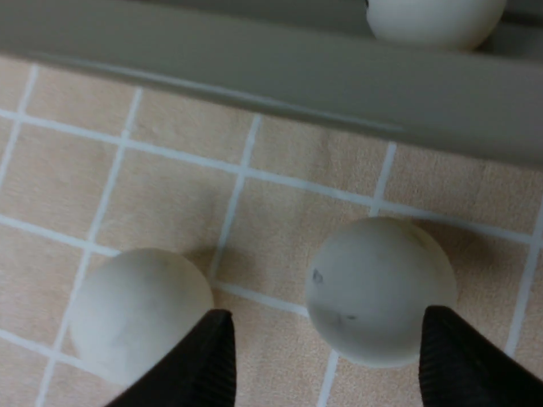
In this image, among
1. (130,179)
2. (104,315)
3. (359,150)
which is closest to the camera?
(104,315)

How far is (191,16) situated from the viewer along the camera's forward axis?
3.44 inches

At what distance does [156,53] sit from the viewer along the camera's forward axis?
0.088 m

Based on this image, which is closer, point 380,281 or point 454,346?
point 454,346

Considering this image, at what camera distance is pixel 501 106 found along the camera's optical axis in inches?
2.78

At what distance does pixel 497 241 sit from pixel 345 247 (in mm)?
53

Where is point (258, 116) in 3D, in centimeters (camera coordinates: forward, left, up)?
(17.9, 0.4, 3.0)

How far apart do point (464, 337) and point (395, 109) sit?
0.154 feet

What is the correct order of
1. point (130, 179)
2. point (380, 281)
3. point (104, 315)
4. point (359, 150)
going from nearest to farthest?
point (380, 281) → point (104, 315) → point (359, 150) → point (130, 179)

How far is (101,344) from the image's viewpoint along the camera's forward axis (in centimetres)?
14.0

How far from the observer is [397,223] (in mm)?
132

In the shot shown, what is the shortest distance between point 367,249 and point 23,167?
14.4 cm

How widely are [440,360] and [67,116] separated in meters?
0.164

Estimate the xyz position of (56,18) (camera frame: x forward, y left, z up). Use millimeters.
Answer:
(95, 38, 33)

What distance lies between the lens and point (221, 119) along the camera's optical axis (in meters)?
0.183

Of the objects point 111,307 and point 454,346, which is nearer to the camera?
point 454,346

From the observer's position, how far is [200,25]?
0.086 m

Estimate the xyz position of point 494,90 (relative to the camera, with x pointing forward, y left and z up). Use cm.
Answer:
(7.1, -3.1, 1.6)

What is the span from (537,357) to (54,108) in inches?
7.39

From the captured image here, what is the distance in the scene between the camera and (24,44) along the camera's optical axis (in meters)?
0.097

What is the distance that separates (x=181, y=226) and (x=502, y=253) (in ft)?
0.343

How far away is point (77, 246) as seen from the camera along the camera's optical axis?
0.628 feet
